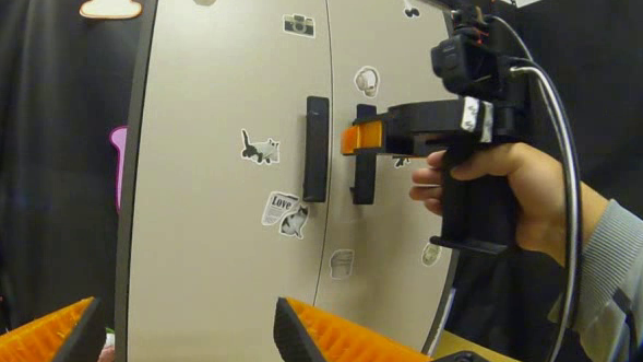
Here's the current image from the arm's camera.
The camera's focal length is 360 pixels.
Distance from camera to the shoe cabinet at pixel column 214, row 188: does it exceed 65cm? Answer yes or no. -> No.
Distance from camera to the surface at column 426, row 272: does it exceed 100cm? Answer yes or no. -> No.
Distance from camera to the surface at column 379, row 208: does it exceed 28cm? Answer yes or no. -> Yes.
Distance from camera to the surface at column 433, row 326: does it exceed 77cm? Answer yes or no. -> No.
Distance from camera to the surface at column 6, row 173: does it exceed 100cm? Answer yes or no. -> No.
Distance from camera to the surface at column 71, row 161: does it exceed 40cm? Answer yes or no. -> Yes.
